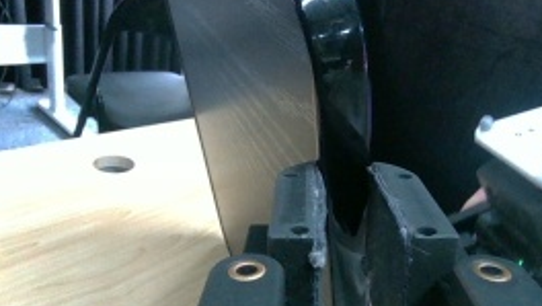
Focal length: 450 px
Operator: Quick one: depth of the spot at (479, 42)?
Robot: 120.9 cm.
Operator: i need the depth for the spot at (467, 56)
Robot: 123.5 cm.
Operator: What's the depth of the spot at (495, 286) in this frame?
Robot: 6.4 cm.
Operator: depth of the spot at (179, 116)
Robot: 119.7 cm.
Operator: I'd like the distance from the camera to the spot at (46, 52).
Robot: 188.8 cm.
